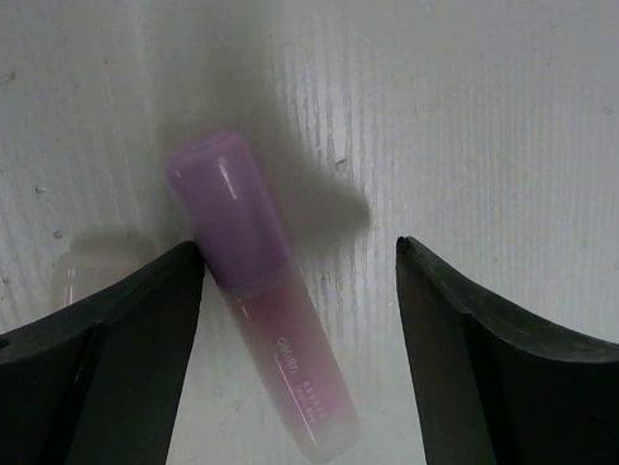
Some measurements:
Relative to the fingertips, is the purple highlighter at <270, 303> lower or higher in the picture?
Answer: Lower
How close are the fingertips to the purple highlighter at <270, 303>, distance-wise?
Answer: Around 18 mm
